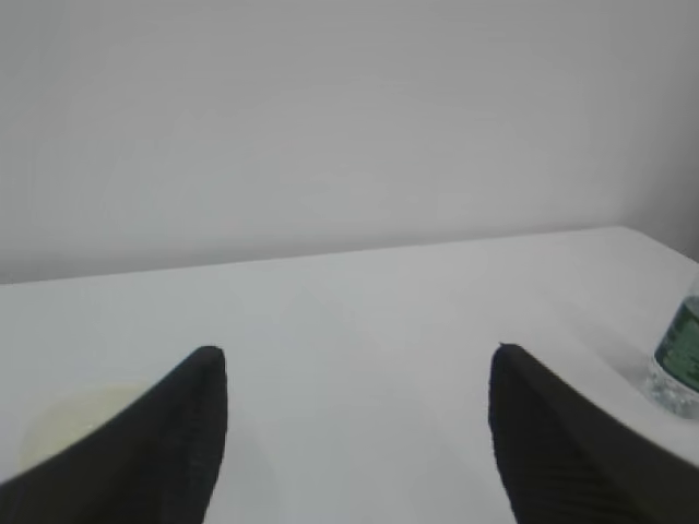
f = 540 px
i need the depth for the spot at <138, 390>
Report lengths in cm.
36.5 cm
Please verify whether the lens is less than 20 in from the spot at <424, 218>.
no
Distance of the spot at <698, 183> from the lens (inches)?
33.1 in
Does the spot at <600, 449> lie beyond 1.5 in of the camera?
yes
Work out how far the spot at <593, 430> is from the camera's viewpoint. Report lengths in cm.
8.3 cm
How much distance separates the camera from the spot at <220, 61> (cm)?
43.8 cm
